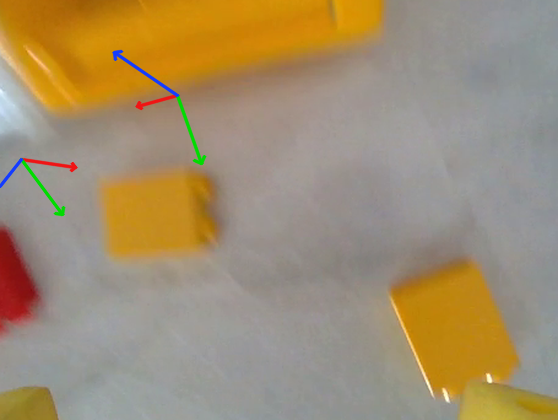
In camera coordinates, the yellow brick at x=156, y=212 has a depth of 0.181 m.
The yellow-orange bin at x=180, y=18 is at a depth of 0.149 m.
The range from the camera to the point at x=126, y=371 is 0.203 m.
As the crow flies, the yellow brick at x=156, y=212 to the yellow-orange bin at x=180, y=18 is 0.070 m.
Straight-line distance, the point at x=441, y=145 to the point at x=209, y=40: 0.091 m.
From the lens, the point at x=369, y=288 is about 0.187 m away.
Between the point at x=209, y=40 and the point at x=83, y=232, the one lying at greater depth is the point at x=83, y=232.
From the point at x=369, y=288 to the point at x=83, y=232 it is 0.122 m.
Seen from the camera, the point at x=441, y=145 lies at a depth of 0.181 m.
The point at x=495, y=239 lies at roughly 0.180 m from the camera.
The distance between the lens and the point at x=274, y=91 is 0.188 m.
